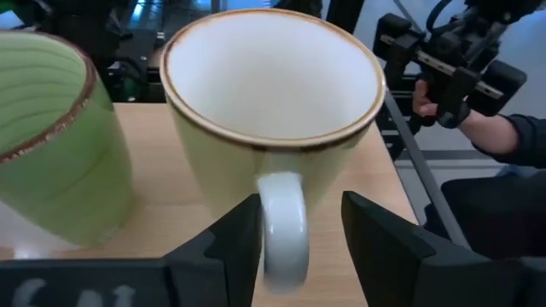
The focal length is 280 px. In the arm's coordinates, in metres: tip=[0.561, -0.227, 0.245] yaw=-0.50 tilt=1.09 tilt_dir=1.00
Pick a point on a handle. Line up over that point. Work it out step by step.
Handle: pixel (283, 230)
Going straight down, the gripper lands at: (301, 204)
Offset right in the image ≈ -0.009 m
Offset up in the image ≈ -0.017 m
Image right, in the arm's axes = (cos(yaw), sin(yaw)) = (cos(-0.50), sin(-0.50)) = (0.878, -0.479)
Image up, in the arm's axes = (-sin(yaw), cos(yaw)) = (0.479, 0.878)
Move = offset right * image right + offset up * image up = -0.009 * (0.878, -0.479) + (-0.017) * (0.479, 0.878) = (-0.016, -0.011) m
New position = tip + move = (0.561, -0.227) + (-0.016, -0.011) = (0.545, -0.238) m
Distance to move = sqrt((-0.016)^2 + (-0.011)^2) = 0.019 m
Already lined up (within 0.02 m)? 0.019 < 0.02, so yes
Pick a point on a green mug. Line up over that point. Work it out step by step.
Green mug: pixel (52, 146)
Going straight down, the gripper lands at: (301, 204)
Offset right in the image ≈ -0.102 m
Offset up in the image ≈ 0.018 m
Image right, in the arm's axes = (cos(yaw), sin(yaw)) = (cos(-0.50), sin(-0.50)) = (0.878, -0.479)
Image up, in the arm's axes = (-sin(yaw), cos(yaw)) = (0.479, 0.878)
Move = offset right * image right + offset up * image up = -0.102 * (0.878, -0.479) + 0.018 * (0.479, 0.878) = (-0.081, 0.065) m
New position = tip + move = (0.561, -0.227) + (-0.081, 0.065) = (0.480, -0.162) m
Distance to move = sqrt((-0.081)^2 + 0.065^2) = 0.104 m
Already lined up (within 0.02 m)? 0.104 >= 0.02, so no
